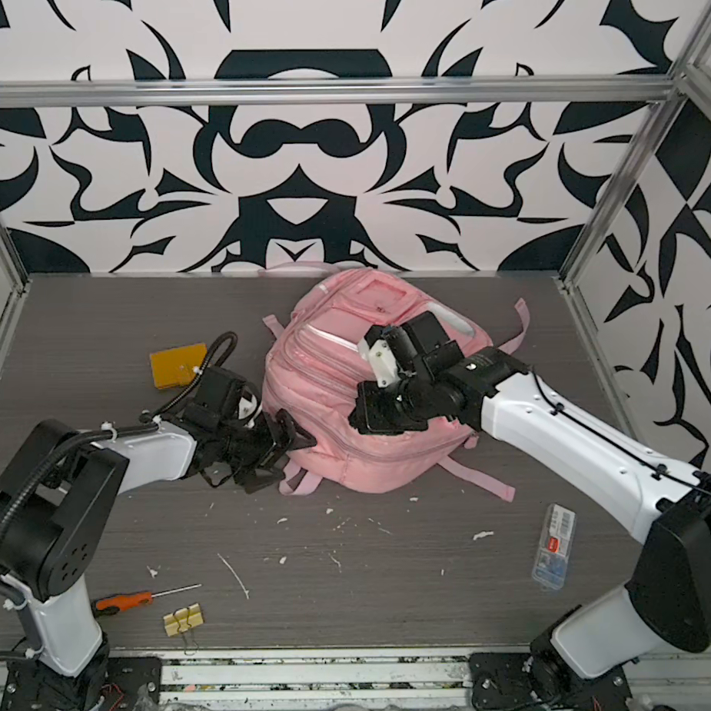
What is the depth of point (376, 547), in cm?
88.8
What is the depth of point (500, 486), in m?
0.933
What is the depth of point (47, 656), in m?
0.619
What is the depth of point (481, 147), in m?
1.066
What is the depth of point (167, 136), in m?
1.042
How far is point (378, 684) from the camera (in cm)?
76.8
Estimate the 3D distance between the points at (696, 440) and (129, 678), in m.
0.918
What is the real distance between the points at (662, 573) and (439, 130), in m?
0.804
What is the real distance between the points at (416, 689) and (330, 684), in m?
0.113
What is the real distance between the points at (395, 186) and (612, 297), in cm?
48.1
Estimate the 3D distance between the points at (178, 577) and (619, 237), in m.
1.028
